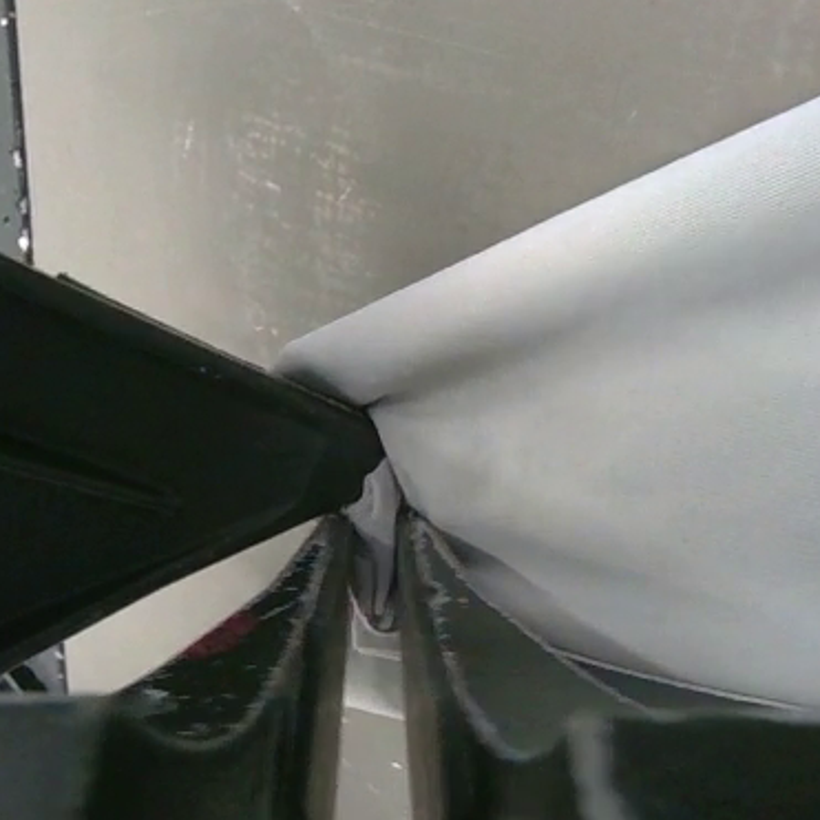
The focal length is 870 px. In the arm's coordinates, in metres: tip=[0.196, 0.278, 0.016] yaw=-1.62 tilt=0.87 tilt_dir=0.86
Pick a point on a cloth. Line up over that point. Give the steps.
Cloth: at (754, 425)
Where the gripper would land: (387, 532)
Gap right in the picture ≈ 0.056 m
Gap up in the picture ≈ 0.035 m
Picture right, in the arm's axes = (cos(yaw), sin(yaw)) = (cos(-1.62), sin(-1.62)) = (-0.049, -0.999)
Picture up, in the arm's axes = (-sin(yaw), cos(yaw)) = (0.999, -0.049)
Move = gap right × picture right + gap up × picture up = 0.056 × (-0.049, -0.999) + 0.035 × (0.999, -0.049) = (0.032, -0.058) m
New position = tip + move = (0.196, 0.278) + (0.032, -0.058) = (0.228, 0.220) m
Distance to move = √(0.032² + (-0.058)²) = 0.066 m
Already lined up (within 0.02 m)? 0.066 ≥ 0.02, so no
